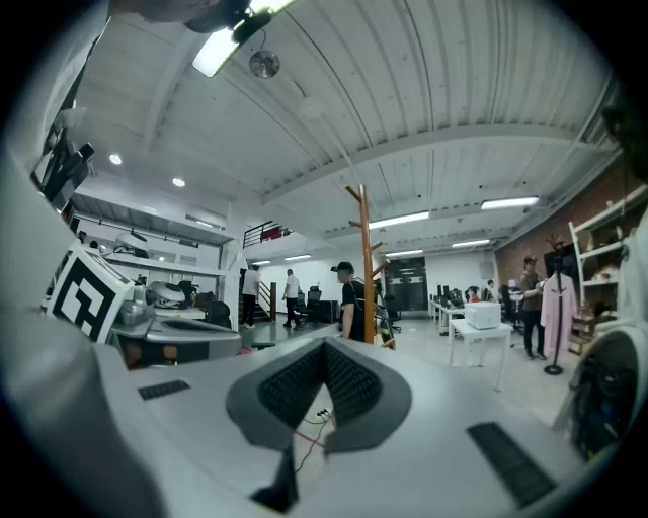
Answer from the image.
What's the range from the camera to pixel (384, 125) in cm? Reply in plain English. 122 centimetres or so.
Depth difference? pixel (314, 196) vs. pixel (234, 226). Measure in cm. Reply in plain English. Roughly 49 centimetres farther from the camera.
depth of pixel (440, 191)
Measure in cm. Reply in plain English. Around 214 centimetres.
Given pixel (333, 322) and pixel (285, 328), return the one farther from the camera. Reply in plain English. Pixel (333, 322) is farther.
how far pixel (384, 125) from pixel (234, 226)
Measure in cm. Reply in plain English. Somewhere around 230 centimetres.
